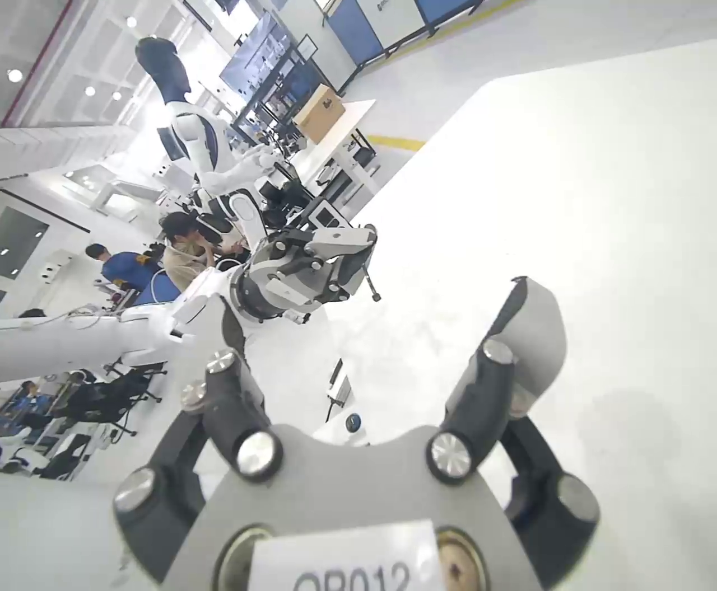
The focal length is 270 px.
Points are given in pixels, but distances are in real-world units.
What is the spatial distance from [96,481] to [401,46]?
6093mm

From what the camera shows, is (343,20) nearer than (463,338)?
No

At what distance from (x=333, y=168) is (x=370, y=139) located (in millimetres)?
482

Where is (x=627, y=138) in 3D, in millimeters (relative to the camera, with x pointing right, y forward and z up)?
(292, 281, 159)

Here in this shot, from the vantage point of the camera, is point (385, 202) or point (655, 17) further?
point (655, 17)

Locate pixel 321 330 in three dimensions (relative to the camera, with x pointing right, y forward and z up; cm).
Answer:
(-25.8, 160.9, -31.1)

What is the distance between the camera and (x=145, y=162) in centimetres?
421.5

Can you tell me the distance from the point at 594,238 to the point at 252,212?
5.112 ft

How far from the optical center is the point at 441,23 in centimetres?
260.5

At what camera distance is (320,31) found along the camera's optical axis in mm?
3439

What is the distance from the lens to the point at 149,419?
2617 millimetres

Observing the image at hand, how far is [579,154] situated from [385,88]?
3.384 meters

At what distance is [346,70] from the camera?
3770 millimetres

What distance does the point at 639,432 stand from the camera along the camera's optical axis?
173mm

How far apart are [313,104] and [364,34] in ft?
9.578

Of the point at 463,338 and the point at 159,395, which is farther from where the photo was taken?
the point at 159,395

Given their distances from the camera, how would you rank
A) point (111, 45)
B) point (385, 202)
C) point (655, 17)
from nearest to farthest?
point (385, 202)
point (655, 17)
point (111, 45)

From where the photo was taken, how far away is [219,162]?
126.5 cm

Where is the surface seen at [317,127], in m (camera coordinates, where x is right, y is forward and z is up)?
(-0.265, 1.479, 0.906)

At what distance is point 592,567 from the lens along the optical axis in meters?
0.155

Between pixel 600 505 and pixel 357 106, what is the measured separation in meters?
1.644

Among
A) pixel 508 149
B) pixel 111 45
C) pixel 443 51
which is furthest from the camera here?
pixel 111 45

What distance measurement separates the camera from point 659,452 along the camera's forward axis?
163mm
